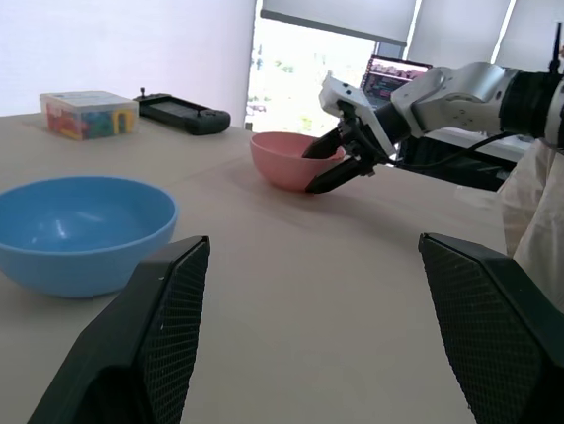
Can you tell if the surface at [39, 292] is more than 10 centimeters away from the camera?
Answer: yes
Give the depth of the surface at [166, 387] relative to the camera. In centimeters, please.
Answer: 6.7 centimeters
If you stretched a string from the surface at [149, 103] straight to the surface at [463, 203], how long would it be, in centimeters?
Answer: 61.8 centimeters
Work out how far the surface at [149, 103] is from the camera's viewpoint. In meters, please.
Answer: 0.795 meters
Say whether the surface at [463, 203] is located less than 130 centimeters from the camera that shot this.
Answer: yes
